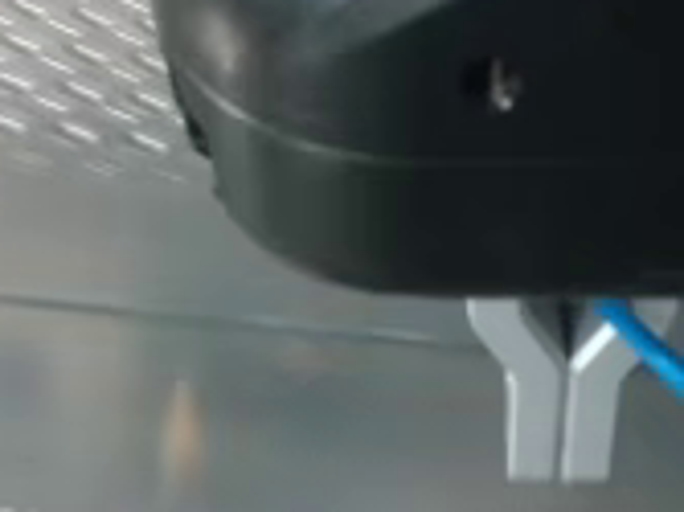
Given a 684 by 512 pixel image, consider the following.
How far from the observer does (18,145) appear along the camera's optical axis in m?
0.374

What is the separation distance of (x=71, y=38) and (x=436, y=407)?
0.179m

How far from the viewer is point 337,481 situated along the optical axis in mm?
301

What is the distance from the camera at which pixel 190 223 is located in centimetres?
36.2

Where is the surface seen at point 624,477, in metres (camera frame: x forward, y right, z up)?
(0.317, 0.074, -0.058)

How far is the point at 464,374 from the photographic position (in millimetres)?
335

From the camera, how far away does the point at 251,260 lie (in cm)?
35.5

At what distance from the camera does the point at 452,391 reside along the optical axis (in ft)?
1.082

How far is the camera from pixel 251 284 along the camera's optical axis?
348 millimetres

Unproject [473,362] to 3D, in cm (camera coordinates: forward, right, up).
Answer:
(33.9, 3.6, -2.9)

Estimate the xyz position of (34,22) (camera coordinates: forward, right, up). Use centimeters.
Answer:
(42.0, -9.7, 7.3)

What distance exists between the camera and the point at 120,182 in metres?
0.371

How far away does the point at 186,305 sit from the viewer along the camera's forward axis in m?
0.338
